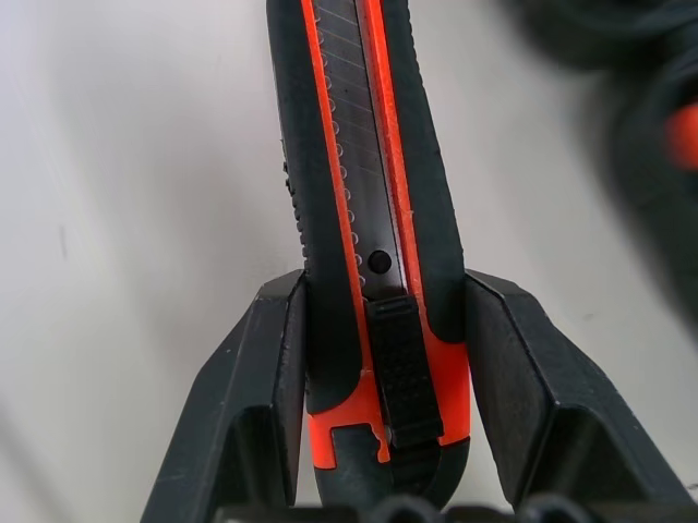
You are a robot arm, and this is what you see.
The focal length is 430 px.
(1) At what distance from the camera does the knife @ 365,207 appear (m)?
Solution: 0.090 m
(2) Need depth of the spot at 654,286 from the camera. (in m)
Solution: 0.137 m
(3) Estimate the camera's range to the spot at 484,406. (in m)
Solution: 0.082 m
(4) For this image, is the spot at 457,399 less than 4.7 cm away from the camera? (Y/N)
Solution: N
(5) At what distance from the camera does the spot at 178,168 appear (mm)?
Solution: 127 mm
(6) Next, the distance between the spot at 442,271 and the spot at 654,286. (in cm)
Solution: 9.1 cm
